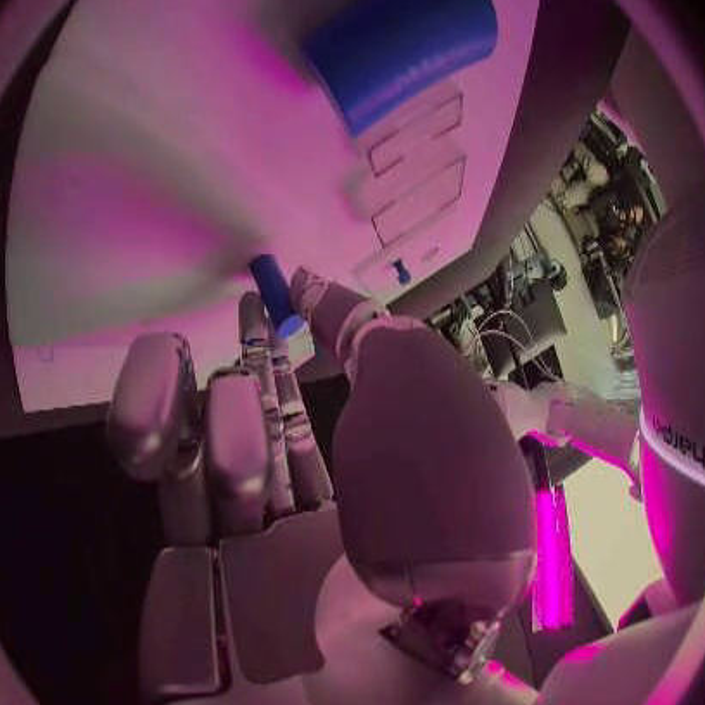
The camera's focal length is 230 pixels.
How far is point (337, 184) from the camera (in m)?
0.115
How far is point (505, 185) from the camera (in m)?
0.183
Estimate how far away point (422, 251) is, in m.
0.233
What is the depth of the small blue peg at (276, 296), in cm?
12.2
